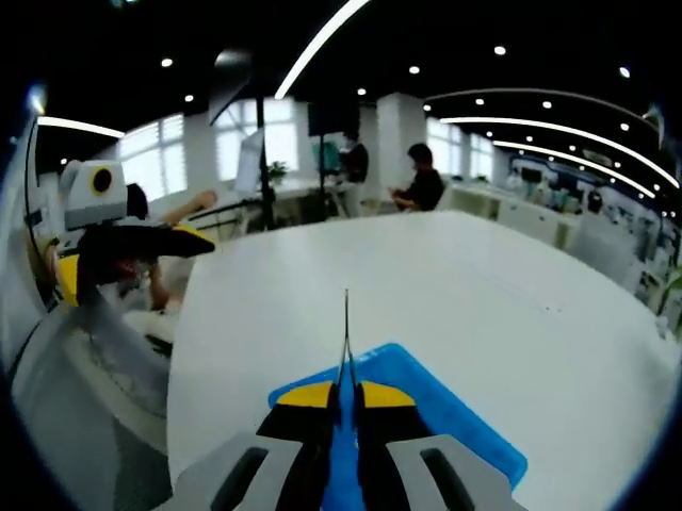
- Determine whether pixel <304, 175> is positioned at a distance of less than 6 m from the camera. Answer yes or no.
- yes
- Report the point-to-point distance between pixel <169, 180> and pixel <458, 377>.
- 4.27 m
- Report the depth value at pixel <469, 168>.
- 4.49 m
- What is the Euclidean distance between pixel <304, 175> and pixel <493, 275>?
- 3.83 m
- Which is nearer to the camera, would you say: pixel <466, 204> or pixel <458, 377>?
- pixel <458, 377>
